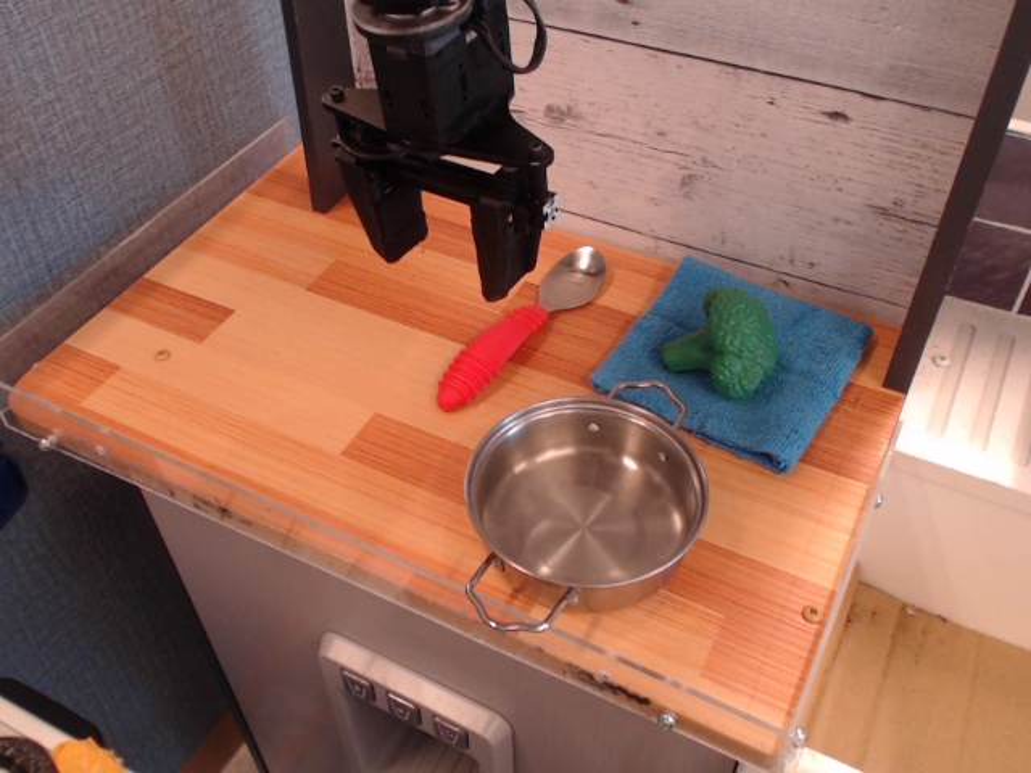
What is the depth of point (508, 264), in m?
0.364
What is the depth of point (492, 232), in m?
0.354
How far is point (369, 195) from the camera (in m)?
0.383
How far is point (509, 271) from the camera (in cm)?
36.7
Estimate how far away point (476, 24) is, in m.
0.336
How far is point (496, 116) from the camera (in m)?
0.356
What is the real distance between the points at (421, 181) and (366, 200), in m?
0.026
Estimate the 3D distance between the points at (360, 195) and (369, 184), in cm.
0.8
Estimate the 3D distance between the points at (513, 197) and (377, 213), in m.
0.071
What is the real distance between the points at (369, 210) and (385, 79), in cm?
6.2
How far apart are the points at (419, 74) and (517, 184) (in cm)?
5.0
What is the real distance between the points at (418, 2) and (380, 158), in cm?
7.8
